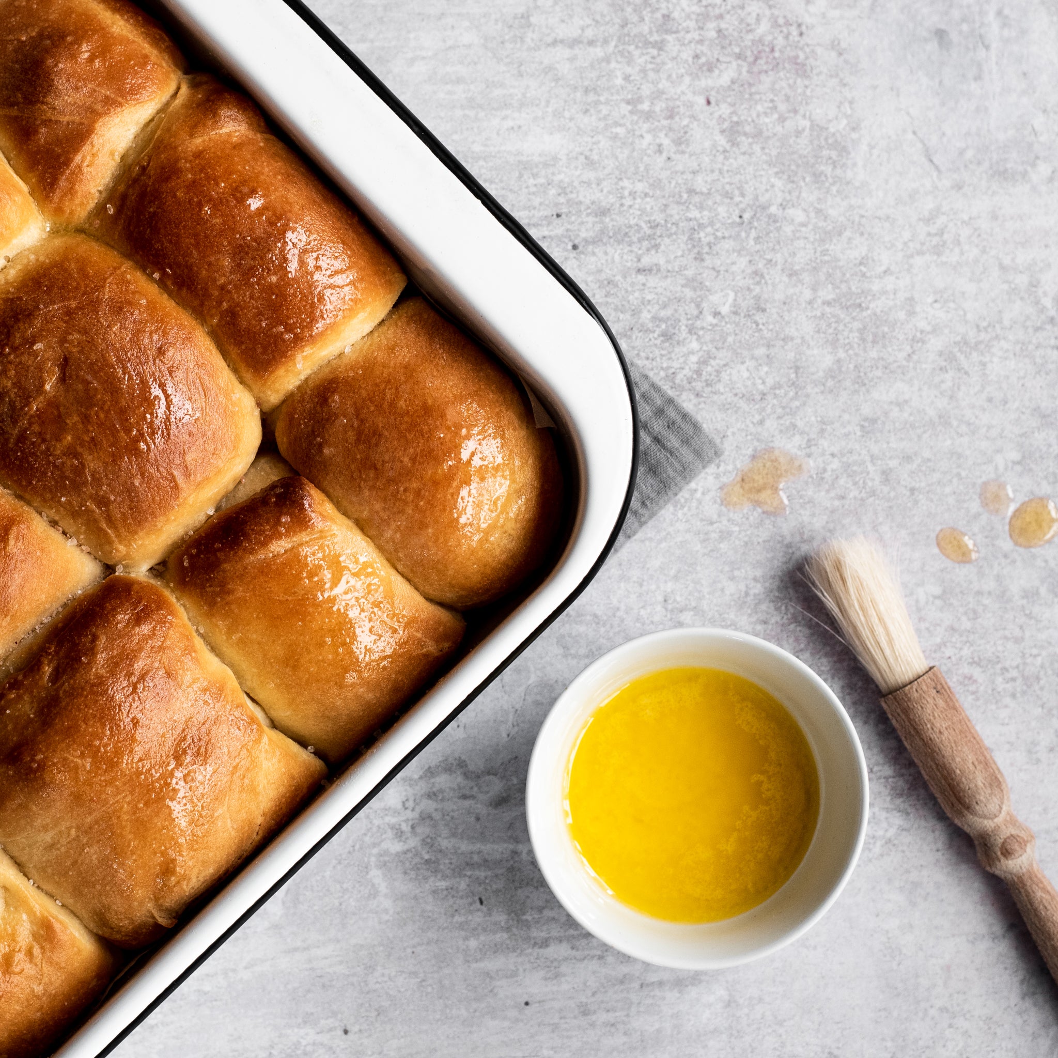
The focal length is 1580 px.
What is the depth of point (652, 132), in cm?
47.9
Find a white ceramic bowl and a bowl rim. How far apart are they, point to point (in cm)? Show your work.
White ceramic bowl: pixel (808, 873), depth ~ 45.4 cm
Bowl rim: pixel (545, 797), depth ~ 44.9 cm
Difference across the image ~ 7.9 cm
Depth difference = 45.4 - 44.9 = 0.5 cm
Total distance = sqrt(difference across the image**2 + depth difference**2) = sqrt(7.9**2 + 0.5**2) = 7.9 cm
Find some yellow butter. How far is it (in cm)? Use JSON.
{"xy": [693, 795], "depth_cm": 45.6}
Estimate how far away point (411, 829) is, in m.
0.477
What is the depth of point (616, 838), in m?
0.458
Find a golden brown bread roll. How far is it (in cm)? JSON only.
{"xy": [248, 240], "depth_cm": 38.0}
